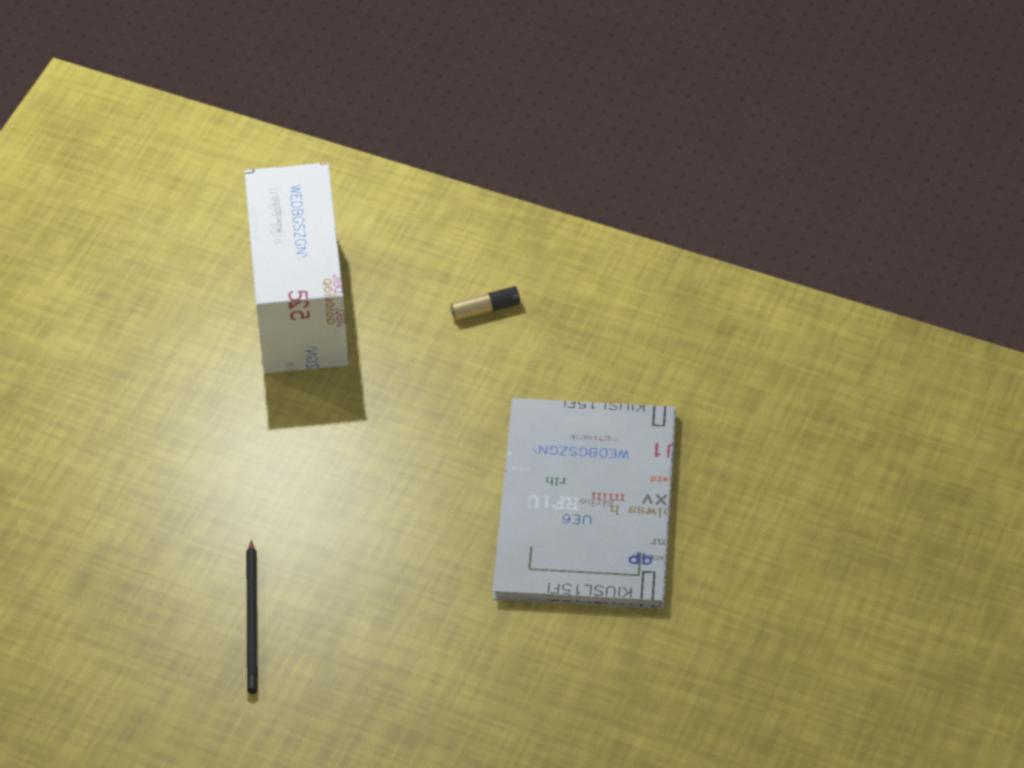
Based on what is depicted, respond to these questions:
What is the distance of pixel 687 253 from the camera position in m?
2.49

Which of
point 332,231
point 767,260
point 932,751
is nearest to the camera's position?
point 932,751

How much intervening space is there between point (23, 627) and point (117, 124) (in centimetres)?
47.5

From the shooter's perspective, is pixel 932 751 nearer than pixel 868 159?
Yes

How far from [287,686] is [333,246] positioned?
1.105ft

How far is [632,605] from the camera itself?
2.29m

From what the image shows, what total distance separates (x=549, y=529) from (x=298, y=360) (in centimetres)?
23.6

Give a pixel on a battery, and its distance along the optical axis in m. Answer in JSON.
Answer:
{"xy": [485, 303], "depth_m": 2.446}

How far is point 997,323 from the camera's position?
11.225 ft

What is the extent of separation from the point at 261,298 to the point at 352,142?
4.089ft

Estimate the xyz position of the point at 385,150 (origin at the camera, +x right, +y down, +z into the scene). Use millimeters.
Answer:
(-135, -250, 3588)

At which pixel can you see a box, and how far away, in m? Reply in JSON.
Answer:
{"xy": [296, 268], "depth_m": 2.384}

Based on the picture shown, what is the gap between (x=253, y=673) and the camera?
2247 mm

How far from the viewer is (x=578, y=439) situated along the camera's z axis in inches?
93.20

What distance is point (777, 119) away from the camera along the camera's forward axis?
3.61 meters

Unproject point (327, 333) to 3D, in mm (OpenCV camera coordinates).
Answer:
(-132, -36, 2396)

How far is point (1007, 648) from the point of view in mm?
2260

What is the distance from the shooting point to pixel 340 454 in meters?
2.37
